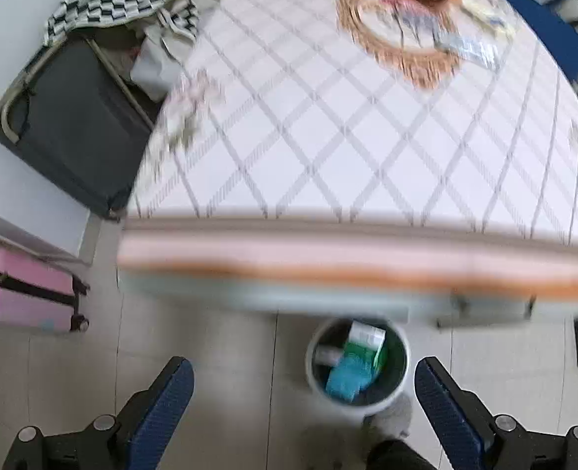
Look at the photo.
1. distance camera the point at (x=362, y=197)
(in centimetres) Answer in JSON.
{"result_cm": 27.5}
2. If I'm looking through this camera, how far away is the round white trash bin (centimetres)? Answer in JSON.
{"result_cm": 66.8}
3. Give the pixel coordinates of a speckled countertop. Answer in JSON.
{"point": null}
